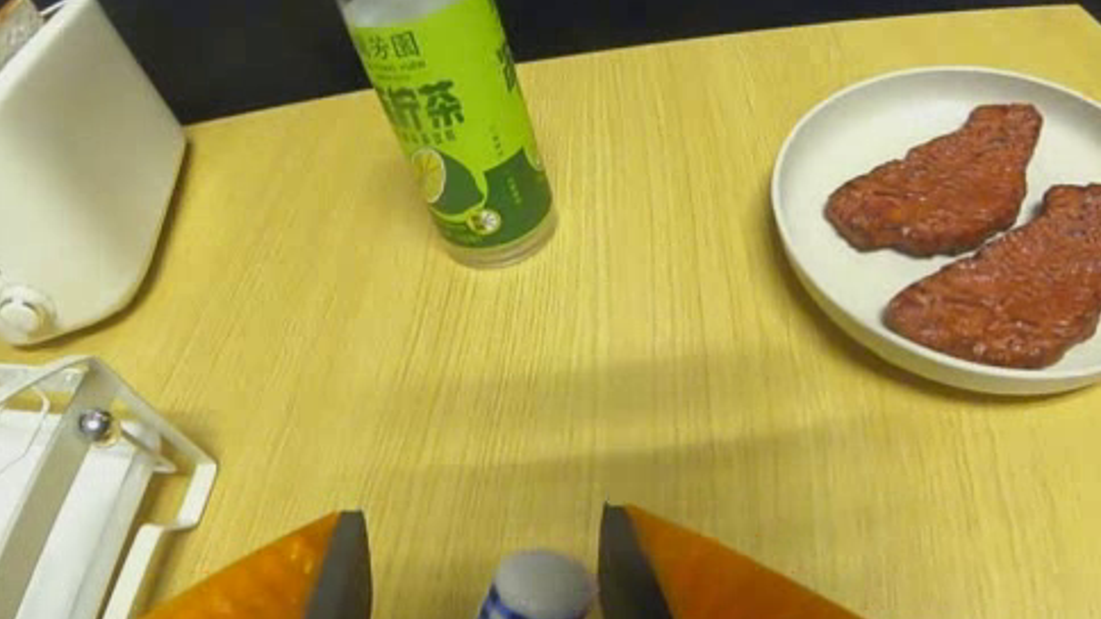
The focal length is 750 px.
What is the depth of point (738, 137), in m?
0.368
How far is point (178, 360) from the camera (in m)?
0.363
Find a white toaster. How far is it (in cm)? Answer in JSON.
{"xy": [32, 174], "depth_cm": 33.6}
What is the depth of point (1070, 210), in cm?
23.8
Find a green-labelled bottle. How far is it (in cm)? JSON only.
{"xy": [442, 85], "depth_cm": 27.8}
